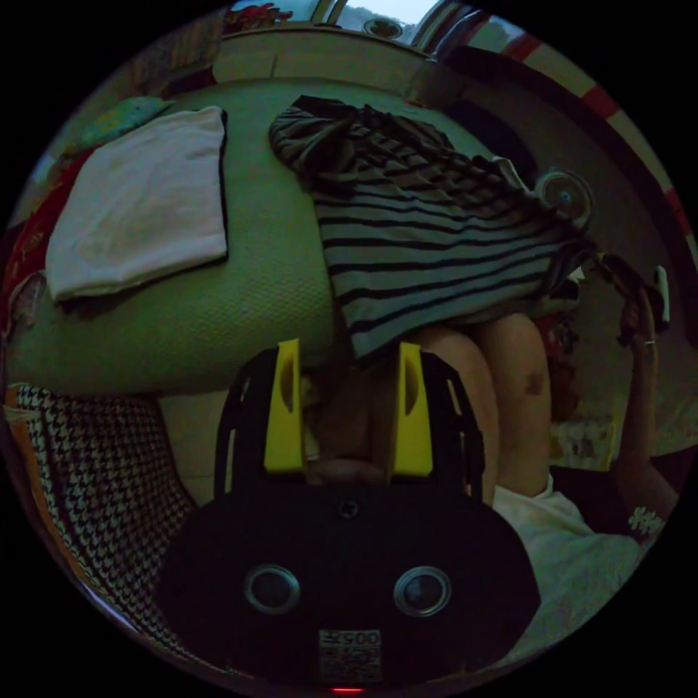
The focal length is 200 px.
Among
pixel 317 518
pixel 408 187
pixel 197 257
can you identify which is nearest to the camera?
pixel 317 518

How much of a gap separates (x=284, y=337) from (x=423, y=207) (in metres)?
0.353

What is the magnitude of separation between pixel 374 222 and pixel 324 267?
0.389ft

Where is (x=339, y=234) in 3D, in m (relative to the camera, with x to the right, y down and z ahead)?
(-0.020, -0.181, 0.273)

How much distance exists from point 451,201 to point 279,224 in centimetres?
36.3

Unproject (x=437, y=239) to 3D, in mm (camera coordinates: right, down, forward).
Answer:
(148, -204, 306)

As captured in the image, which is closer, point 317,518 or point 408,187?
point 317,518

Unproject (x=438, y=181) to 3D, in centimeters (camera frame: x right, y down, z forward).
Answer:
(19.6, -40.1, 34.2)

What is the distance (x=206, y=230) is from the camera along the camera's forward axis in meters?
0.214

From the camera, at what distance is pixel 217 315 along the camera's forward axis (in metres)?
0.236

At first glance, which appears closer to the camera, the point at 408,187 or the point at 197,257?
the point at 197,257

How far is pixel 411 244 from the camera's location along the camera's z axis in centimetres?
29.3

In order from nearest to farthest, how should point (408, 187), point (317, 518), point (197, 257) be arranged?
point (317, 518) → point (197, 257) → point (408, 187)

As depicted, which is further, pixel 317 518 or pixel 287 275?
pixel 287 275

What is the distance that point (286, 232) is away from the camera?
258 mm

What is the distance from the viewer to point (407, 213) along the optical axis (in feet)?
1.012

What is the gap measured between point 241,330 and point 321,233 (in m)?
0.181

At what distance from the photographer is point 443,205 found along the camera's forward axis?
0.338 metres

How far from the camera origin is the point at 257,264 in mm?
245

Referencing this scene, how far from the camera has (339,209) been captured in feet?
0.922

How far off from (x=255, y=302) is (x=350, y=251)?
14.9 cm

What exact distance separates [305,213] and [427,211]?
0.229 metres

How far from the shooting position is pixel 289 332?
10.60 inches
